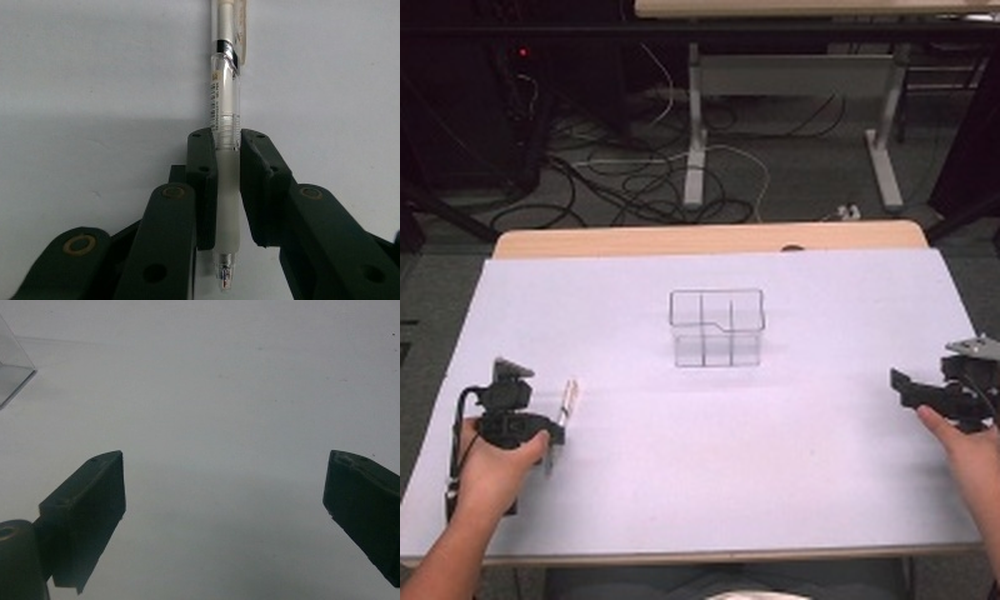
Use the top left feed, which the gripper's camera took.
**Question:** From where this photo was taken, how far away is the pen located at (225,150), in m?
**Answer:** The camera is separated from the pen located at (225,150) by 0.096 metres.

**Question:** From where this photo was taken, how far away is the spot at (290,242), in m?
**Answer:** The camera is separated from the spot at (290,242) by 0.073 metres.

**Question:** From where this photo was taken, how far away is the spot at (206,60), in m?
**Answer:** The camera is separated from the spot at (206,60) by 0.115 metres.

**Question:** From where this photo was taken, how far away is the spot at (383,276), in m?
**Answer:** The camera is separated from the spot at (383,276) by 0.049 metres.

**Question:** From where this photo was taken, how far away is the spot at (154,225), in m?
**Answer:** The camera is separated from the spot at (154,225) by 0.062 metres.

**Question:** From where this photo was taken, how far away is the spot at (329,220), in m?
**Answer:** The camera is separated from the spot at (329,220) by 0.063 metres.

